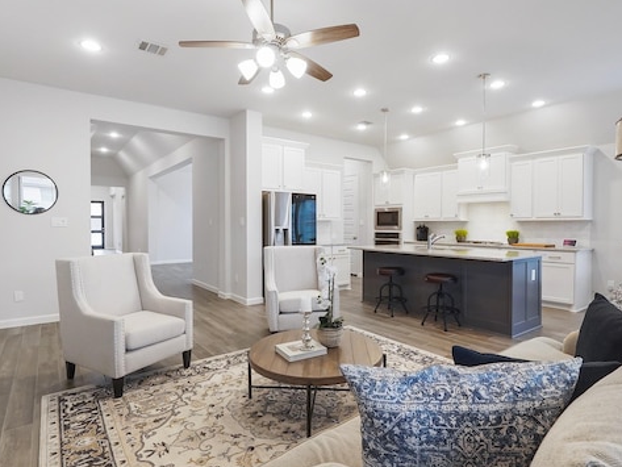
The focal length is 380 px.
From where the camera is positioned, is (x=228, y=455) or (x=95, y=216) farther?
(x=95, y=216)

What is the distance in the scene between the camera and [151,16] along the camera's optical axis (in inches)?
120

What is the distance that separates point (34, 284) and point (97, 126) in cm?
337

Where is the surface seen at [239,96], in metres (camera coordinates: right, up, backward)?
(-0.96, 1.85, -5.03)

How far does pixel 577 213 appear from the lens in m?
5.41

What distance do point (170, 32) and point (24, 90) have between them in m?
2.44

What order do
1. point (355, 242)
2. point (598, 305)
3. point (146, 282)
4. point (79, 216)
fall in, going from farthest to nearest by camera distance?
point (355, 242) → point (79, 216) → point (146, 282) → point (598, 305)

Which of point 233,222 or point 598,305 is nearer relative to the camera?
point 598,305

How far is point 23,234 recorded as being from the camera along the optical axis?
4500 millimetres

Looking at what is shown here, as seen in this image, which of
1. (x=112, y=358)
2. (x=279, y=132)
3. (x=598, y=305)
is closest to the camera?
(x=598, y=305)

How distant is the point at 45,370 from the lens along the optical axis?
319 centimetres

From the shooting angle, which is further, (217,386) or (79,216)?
(79,216)

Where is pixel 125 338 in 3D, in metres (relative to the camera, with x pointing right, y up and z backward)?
(-1.33, -0.75, -2.70)

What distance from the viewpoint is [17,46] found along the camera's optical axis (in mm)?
3562

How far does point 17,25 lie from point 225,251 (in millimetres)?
3824

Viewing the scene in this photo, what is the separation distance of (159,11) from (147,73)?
137 centimetres

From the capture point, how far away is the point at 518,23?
10.3 ft

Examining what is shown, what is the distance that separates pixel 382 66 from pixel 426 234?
442 cm

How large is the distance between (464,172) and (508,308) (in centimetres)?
325

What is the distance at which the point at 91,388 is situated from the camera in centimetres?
285

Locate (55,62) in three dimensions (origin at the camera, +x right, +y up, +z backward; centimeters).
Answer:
(-267, 179, -390)

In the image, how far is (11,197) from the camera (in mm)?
4422

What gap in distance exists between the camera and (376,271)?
557 centimetres
